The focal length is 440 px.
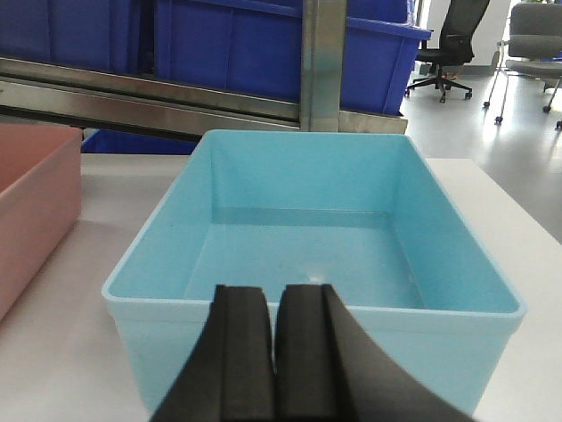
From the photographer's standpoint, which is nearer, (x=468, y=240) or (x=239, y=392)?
(x=239, y=392)

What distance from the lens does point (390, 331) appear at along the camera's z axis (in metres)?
0.251

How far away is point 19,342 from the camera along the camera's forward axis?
0.364 metres

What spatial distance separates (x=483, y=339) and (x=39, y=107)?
0.722 meters

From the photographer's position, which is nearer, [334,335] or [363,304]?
[334,335]

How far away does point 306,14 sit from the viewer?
0.653m

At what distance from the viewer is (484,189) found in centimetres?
64.0

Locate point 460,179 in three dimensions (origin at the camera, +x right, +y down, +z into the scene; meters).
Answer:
(0.274, -0.048, 0.674)

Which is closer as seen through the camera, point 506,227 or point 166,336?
point 166,336

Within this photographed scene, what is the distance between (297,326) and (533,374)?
0.334 m

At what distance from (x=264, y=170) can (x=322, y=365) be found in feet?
1.527

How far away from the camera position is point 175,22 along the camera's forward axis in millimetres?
712

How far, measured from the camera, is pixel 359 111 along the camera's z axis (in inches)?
30.15

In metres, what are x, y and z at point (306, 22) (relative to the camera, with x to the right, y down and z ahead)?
(0.039, -0.285, 0.659)

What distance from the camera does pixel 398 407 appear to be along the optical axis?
6.7 centimetres

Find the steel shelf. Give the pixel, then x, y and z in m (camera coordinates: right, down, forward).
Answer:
(174, 98), at (-0.178, -0.187, 0.726)

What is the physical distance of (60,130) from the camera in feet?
1.632

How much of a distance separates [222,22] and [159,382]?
59.4cm
